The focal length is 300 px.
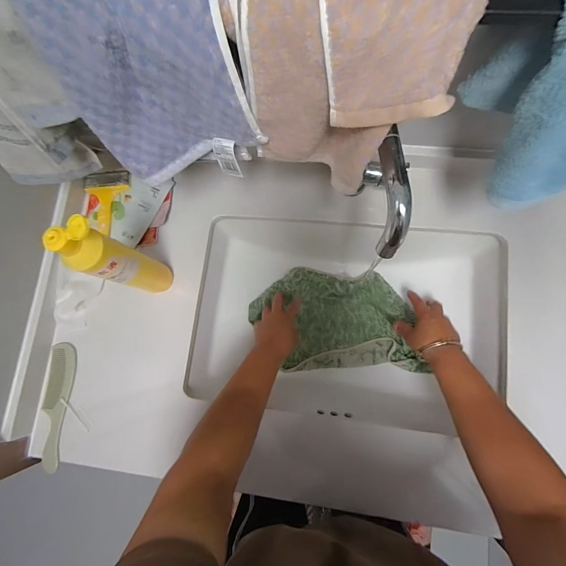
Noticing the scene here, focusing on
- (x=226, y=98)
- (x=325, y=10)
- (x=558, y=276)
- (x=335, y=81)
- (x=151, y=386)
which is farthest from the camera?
(x=151, y=386)

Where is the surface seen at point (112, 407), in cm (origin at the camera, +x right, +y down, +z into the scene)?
(-32.0, 23.4, 57.5)

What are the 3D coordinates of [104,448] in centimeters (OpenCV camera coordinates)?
(-32.2, 30.0, 55.1)

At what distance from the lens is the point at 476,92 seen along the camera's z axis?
0.319 m

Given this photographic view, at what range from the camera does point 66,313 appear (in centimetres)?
55.3

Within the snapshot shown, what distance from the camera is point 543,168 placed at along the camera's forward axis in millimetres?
300

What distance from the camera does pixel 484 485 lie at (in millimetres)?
344

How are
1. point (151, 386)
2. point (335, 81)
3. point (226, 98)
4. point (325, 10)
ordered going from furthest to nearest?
point (151, 386) → point (226, 98) → point (335, 81) → point (325, 10)

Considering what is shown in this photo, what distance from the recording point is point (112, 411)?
1.881 feet

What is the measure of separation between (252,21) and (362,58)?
8.7cm

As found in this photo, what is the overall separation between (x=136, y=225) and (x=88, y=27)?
365mm

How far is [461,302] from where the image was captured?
599mm

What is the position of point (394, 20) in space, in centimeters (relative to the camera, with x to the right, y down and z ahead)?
(7.8, -18.3, 21.4)

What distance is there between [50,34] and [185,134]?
0.127 meters

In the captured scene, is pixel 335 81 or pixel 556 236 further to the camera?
pixel 556 236

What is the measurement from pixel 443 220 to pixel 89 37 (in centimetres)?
56.6

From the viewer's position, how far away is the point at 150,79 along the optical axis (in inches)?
11.05

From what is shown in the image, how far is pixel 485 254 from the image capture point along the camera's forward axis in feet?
1.843

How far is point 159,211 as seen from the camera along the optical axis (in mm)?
579

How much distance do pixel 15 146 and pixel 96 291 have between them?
263 mm

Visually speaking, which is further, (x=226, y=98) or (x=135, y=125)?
(x=135, y=125)

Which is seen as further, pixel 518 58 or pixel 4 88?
pixel 4 88

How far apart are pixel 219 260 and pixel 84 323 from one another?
27.3 centimetres
